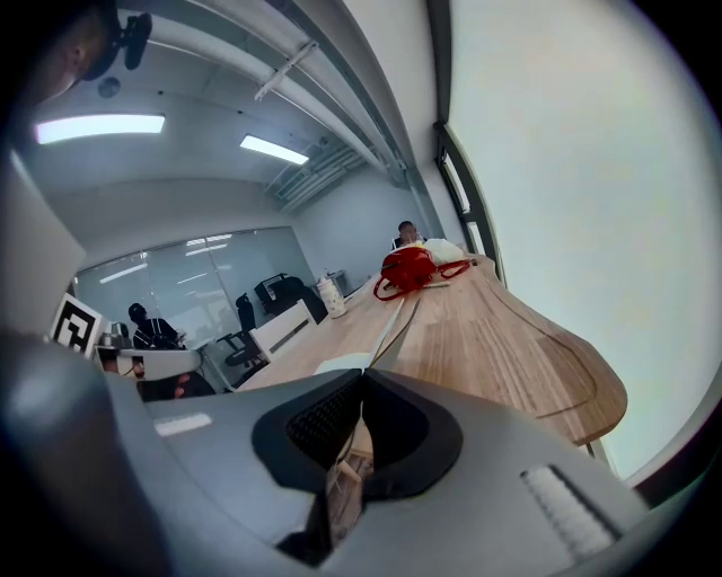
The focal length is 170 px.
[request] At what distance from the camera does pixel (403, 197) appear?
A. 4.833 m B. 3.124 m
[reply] B
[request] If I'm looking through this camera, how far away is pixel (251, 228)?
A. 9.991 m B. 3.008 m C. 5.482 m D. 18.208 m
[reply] B
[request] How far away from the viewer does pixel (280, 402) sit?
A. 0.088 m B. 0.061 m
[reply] B
